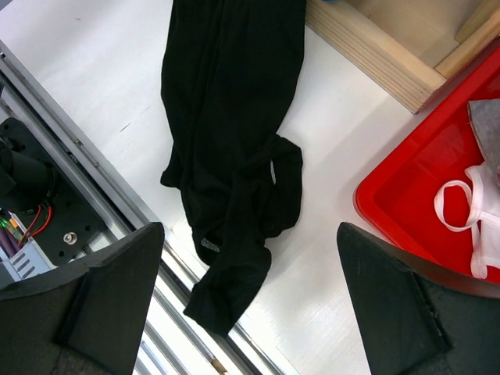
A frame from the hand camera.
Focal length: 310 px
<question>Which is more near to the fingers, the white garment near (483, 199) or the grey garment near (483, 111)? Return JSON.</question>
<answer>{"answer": "white garment"}</answer>
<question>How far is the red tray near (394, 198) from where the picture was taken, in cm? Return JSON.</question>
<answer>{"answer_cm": 31.4}</answer>
